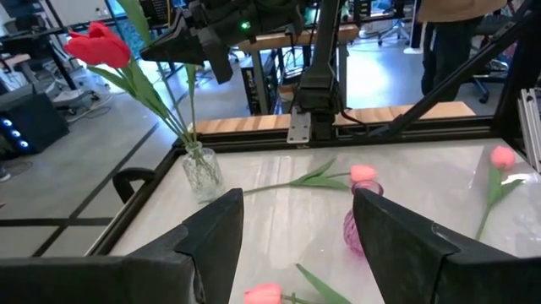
From the end effector fingertips to the green stem seen at (x=489, y=207) it is 17.5 in.
In the gripper frame, the vertical correction needed to align with the red tulip seen at (x=98, y=47) is 2.6 in up.
The lateral move that lines the hand up with the red tulip seen at (x=98, y=47) is 8.7 in to the left.
In the pointing direction, the distance still to close between the jaws and the red tulip seen at (x=98, y=47) is 9.9 in.
